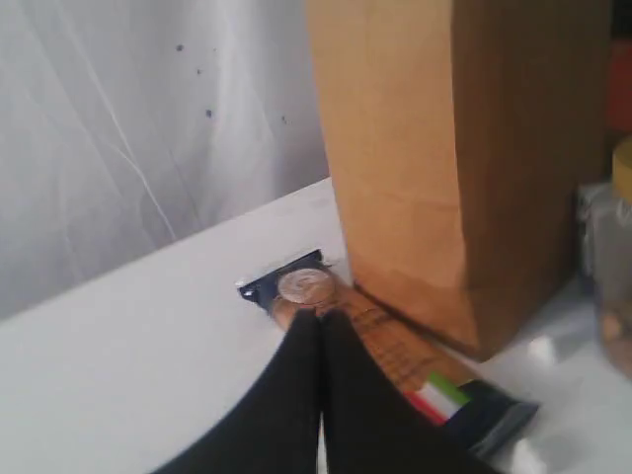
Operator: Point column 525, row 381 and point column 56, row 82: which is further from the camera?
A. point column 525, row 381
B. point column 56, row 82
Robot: B.
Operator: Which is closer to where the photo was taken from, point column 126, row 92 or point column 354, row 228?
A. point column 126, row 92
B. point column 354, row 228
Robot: B.
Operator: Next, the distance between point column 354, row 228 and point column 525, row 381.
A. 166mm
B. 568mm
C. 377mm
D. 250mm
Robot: A.
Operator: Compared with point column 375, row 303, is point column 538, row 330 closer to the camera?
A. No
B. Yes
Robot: B.
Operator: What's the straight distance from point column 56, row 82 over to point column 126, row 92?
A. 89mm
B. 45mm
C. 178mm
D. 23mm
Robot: A.
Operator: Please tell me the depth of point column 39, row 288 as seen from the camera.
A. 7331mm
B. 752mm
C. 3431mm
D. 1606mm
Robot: B.
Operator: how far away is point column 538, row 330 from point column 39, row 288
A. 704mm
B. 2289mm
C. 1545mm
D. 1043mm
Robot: A.
